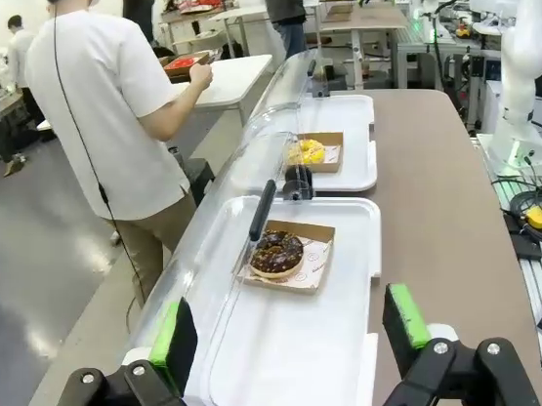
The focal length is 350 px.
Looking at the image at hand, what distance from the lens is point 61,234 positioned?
2174 millimetres

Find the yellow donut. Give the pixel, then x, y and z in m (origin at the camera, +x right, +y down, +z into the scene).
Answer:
(312, 150), at (0.091, -0.116, 0.777)

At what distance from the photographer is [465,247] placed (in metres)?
0.54

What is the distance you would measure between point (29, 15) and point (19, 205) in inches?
123.53

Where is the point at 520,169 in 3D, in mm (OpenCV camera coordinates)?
(736, -95, 861)

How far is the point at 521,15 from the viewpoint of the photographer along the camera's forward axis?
645mm

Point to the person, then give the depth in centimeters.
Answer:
[114,104], 71.8 centimeters

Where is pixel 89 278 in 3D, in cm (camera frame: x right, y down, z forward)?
(-103.5, 43.9, 181.4)

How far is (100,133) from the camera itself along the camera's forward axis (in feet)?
2.43

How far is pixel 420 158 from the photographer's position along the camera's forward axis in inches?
29.56

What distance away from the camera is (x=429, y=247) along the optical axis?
555mm

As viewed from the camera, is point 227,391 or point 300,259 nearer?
point 227,391

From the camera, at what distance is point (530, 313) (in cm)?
41.3

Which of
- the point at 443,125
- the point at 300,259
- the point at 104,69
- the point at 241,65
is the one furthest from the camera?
the point at 241,65

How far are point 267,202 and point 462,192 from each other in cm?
46.5

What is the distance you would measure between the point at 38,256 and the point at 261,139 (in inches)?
86.49

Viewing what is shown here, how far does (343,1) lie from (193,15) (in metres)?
1.92

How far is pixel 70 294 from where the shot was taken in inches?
68.08

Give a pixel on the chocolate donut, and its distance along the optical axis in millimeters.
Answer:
(276,254), 555 millimeters

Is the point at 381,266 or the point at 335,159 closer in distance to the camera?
the point at 381,266
